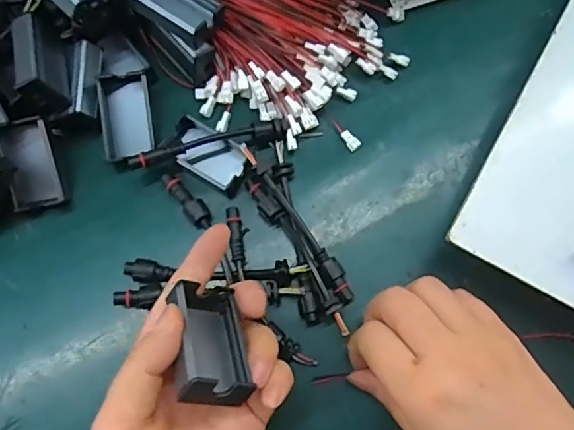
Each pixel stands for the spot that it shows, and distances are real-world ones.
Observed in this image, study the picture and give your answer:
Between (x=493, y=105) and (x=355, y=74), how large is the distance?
0.296 feet

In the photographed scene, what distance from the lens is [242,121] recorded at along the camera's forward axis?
33.5 cm

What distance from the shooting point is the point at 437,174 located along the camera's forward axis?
32.6 cm

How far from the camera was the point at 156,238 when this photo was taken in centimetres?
32.3

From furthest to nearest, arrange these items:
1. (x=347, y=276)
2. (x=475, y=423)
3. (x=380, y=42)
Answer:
(x=380, y=42)
(x=347, y=276)
(x=475, y=423)

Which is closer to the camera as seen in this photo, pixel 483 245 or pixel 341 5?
pixel 483 245

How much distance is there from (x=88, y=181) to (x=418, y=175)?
0.21 metres

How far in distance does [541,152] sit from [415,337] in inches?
5.10

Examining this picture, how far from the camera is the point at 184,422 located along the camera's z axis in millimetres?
234

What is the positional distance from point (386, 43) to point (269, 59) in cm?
8.1

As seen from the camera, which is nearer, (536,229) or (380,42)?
(536,229)

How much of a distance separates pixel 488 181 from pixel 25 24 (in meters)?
0.28

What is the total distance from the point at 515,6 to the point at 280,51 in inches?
6.60

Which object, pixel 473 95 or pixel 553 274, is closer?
pixel 553 274

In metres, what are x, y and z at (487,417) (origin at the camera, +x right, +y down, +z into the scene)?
(0.088, 0.089, 0.232)

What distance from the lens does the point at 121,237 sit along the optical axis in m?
0.32

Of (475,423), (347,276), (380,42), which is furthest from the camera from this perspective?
(380,42)

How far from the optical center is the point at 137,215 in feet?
1.07

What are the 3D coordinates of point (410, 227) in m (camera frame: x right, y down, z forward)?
(0.075, 0.008, 0.320)

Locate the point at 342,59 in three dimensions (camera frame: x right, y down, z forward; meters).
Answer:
(0.035, -0.098, 0.331)

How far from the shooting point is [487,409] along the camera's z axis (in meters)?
0.23

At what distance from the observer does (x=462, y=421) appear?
233 millimetres

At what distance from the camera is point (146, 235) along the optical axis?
324 millimetres
